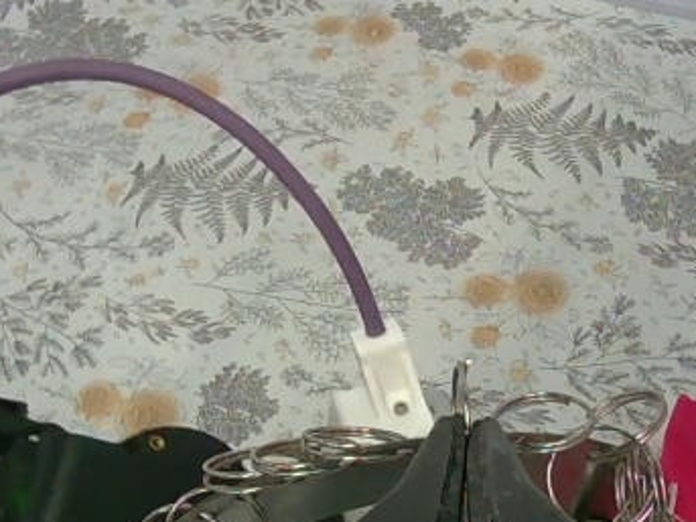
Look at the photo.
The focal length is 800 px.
Between the surface at <662, 447> and the surface at <684, 384>, the distance is 52 millimetres.
Between the surface at <544, 155> and the surface at <595, 281>, the distance is 129 millimetres.
Between the surface at <216, 344> and the surface at <169, 261>, the distance is 89 millimetres.
The range from the camera to the surface at <662, 447> is 482 millimetres.
From where the picture was taken, the surface at <595, 281> is about 568 millimetres away.
